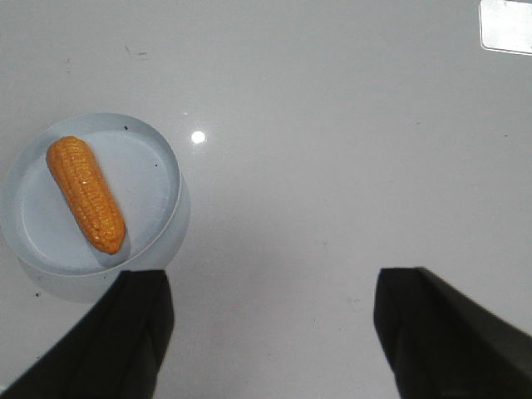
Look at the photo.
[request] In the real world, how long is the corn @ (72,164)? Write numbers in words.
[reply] Five inches
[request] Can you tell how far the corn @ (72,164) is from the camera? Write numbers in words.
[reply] Sixteen inches
